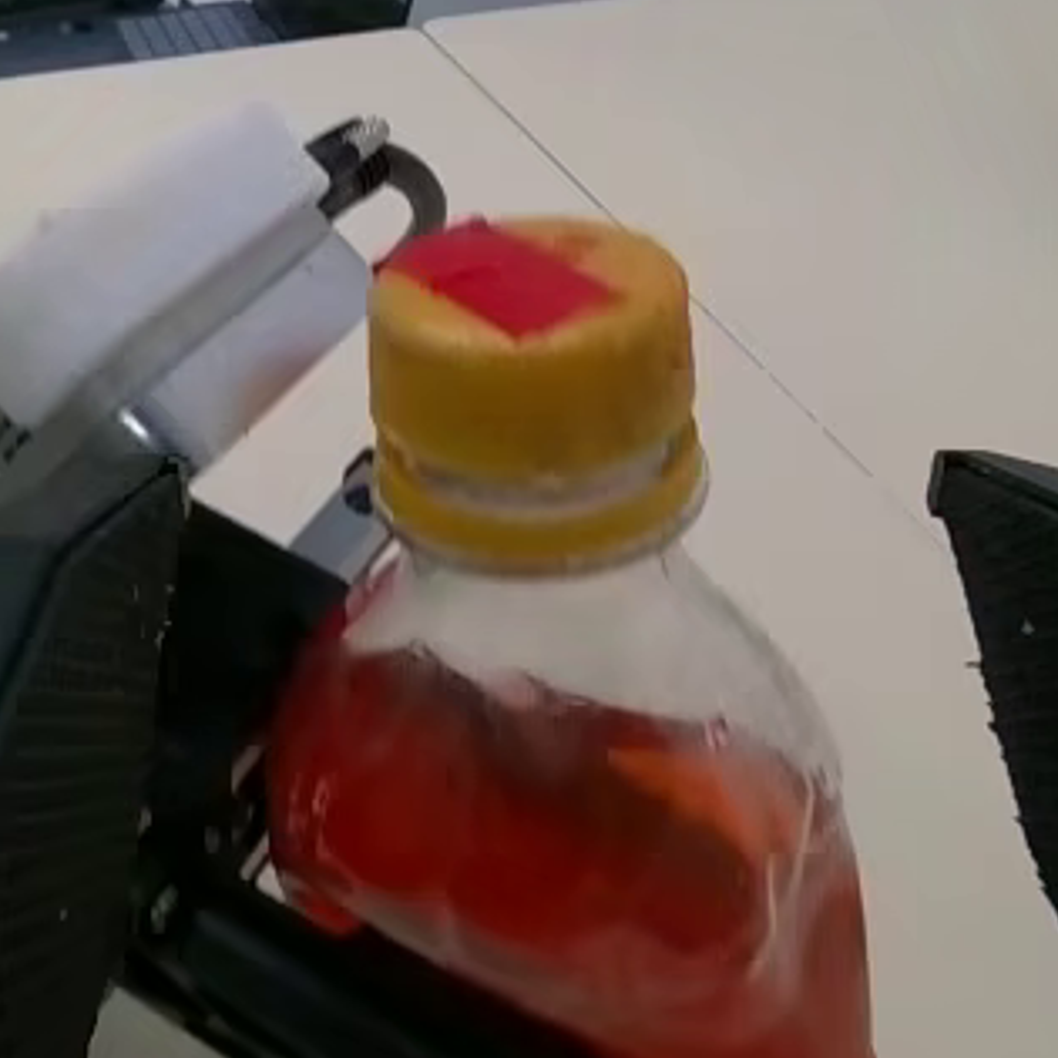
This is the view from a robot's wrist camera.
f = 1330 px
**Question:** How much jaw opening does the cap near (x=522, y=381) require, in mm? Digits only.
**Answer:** 26

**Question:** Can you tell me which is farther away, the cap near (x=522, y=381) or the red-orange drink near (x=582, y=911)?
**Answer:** red-orange drink

